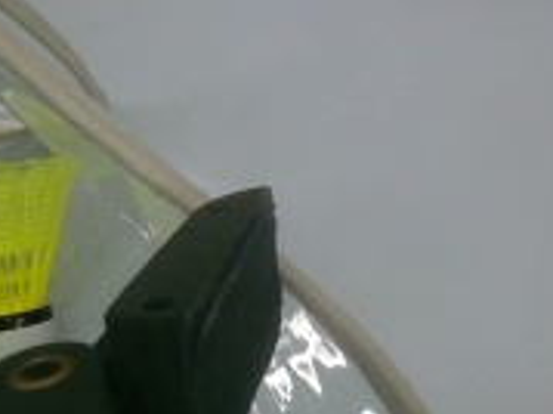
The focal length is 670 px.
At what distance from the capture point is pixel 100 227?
1.062 feet

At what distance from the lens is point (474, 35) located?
0.451 meters

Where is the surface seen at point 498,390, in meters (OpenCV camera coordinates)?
(0.114, 0.095, 0.332)

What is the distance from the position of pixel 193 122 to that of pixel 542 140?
225 millimetres

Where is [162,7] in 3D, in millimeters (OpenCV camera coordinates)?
(-62, -113, 393)

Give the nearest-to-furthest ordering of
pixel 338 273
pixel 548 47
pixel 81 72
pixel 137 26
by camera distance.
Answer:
pixel 81 72 → pixel 338 273 → pixel 137 26 → pixel 548 47

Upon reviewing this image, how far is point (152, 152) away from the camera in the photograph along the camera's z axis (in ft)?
1.148

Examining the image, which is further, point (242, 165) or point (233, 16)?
point (233, 16)

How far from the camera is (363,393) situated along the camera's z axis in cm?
31.5

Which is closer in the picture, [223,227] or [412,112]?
[223,227]

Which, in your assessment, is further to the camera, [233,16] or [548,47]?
[548,47]

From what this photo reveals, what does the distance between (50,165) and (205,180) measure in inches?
3.00

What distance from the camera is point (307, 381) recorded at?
31.3 centimetres

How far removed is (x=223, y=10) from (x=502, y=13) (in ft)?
0.681

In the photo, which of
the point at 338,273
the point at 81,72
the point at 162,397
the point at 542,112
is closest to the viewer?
the point at 162,397

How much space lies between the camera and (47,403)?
0.066 m

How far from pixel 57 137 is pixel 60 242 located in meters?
0.052

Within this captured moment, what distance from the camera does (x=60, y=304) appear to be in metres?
0.304

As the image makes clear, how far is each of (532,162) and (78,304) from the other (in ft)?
0.908

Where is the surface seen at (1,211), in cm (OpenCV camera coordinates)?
(-10.5, 0.2, 28.5)

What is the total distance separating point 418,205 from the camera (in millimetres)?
373

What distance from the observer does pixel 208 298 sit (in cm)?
7.4

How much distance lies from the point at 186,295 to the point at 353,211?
293 millimetres
